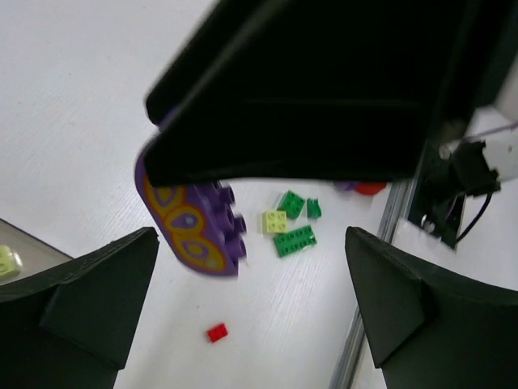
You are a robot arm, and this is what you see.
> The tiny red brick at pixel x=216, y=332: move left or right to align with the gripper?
right
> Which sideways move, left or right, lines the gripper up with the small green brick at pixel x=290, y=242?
right
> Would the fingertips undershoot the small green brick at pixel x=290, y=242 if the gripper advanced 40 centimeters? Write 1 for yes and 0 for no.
0
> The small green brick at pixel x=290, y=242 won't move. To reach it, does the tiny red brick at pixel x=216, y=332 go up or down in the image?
up
